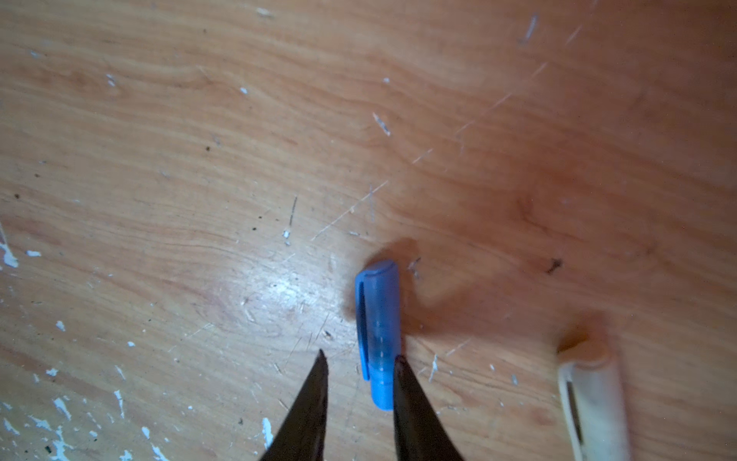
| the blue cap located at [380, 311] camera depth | 4 inches |
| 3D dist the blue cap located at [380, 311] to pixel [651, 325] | 4 inches |
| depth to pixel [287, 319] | 5 inches |
